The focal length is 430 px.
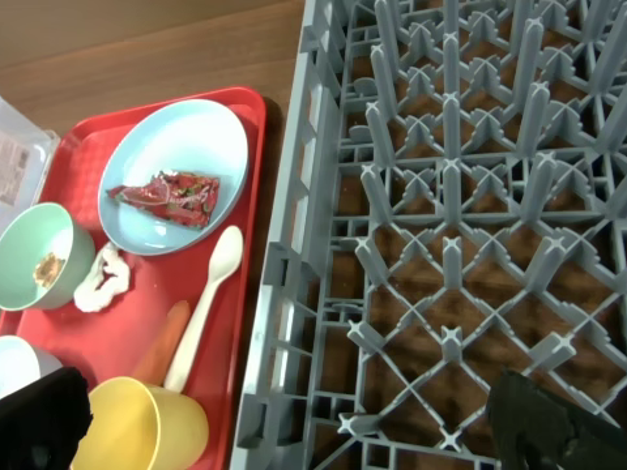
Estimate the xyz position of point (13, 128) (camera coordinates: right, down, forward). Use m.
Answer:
(-0.363, -0.129, 0.487)

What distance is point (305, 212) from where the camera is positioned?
0.320m

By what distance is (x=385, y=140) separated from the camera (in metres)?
0.335

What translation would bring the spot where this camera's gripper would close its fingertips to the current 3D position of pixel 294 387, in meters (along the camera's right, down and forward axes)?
(-0.008, 0.073, 0.205)

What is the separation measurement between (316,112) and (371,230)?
108mm

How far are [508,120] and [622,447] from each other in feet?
1.110

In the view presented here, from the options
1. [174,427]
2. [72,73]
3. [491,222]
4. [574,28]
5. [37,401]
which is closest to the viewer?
[37,401]

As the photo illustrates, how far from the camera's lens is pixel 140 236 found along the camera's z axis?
435 mm

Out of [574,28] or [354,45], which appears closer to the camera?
[574,28]

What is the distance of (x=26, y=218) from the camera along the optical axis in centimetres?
44.4

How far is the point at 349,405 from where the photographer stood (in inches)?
12.29

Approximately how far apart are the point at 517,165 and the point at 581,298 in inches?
4.26

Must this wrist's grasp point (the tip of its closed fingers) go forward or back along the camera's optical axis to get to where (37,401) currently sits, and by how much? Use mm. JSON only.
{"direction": "back", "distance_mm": 21}

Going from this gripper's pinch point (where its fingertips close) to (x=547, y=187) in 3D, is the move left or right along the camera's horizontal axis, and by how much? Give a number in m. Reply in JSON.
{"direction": "right", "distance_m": 0.151}

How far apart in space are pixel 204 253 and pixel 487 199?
0.255 metres

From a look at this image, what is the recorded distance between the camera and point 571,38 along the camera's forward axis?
14.31 inches

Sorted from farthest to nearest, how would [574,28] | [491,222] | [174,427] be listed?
1. [574,28]
2. [491,222]
3. [174,427]

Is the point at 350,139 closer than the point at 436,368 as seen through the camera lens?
No

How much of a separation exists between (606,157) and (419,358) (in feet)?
0.650

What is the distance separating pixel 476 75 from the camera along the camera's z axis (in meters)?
0.361

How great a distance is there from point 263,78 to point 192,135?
102 millimetres

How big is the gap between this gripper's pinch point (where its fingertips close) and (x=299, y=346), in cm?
22.5

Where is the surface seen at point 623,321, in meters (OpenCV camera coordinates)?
(0.198, 0.056, 0.282)

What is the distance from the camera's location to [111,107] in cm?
54.5

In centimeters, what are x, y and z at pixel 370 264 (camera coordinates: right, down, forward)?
(3.7, 2.0, 28.7)

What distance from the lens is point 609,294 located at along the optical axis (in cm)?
29.7

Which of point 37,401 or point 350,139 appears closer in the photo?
point 37,401
